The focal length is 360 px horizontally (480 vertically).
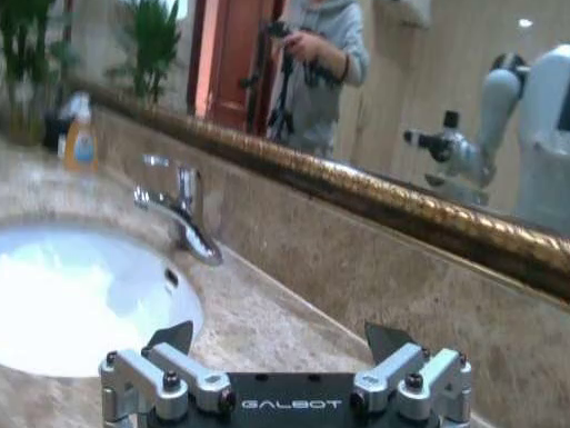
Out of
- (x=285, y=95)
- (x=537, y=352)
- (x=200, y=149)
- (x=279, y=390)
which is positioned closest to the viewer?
(x=279, y=390)

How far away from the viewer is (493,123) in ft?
3.938

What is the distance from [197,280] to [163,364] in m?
0.454

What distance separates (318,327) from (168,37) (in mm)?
1054

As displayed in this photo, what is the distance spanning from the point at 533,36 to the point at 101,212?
2701 millimetres

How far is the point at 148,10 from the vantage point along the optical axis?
1.257m

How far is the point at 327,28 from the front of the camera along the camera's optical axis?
165.1 cm

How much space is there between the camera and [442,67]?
272.4 cm

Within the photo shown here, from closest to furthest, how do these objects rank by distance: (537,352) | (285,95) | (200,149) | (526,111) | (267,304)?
(537,352)
(267,304)
(200,149)
(526,111)
(285,95)

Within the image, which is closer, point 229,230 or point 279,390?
point 279,390

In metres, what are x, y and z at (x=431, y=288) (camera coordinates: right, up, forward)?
(0.185, -0.071, 0.472)

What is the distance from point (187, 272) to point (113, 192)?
39.0 cm

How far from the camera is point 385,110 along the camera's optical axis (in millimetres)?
2741

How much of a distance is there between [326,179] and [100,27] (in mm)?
1288

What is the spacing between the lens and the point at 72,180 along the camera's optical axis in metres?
0.903

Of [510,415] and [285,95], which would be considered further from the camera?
[285,95]

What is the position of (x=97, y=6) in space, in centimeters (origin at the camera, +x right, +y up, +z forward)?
(-74.8, 61.9, 138.3)

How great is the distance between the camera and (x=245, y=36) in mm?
2323

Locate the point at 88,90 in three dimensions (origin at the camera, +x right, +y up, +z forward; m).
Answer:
(-0.658, 0.308, 1.160)

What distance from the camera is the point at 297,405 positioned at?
0.124 m

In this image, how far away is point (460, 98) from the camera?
2.655m

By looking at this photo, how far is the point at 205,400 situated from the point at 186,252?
567 mm
